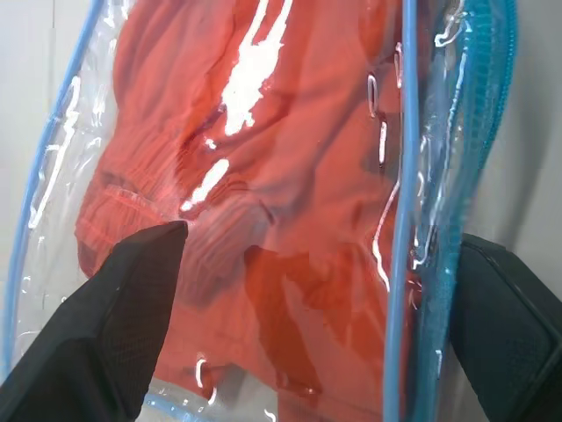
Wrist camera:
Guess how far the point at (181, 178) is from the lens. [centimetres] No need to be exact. About 12 cm
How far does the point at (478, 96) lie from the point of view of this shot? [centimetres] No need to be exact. About 8 cm
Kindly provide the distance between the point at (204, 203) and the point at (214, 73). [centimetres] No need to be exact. About 5 cm
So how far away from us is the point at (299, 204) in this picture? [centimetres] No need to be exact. About 11 cm
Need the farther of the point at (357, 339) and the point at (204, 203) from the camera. The point at (204, 203)
